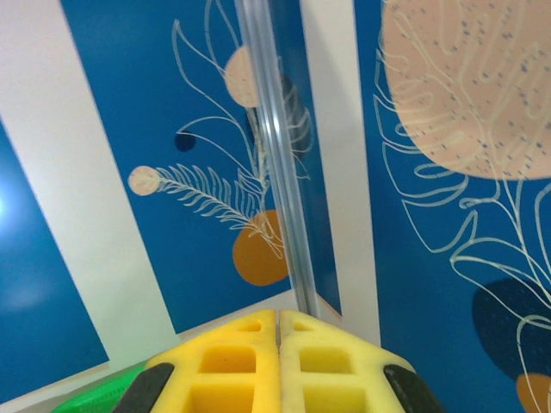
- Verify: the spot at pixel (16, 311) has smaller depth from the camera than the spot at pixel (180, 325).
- Yes
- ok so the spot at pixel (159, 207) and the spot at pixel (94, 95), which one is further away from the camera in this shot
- The spot at pixel (159, 207).
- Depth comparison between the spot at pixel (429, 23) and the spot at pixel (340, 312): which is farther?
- I think the spot at pixel (340, 312).
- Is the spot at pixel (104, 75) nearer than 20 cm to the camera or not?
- No
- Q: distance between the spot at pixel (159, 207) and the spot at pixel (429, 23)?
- Just about 47.3 cm.
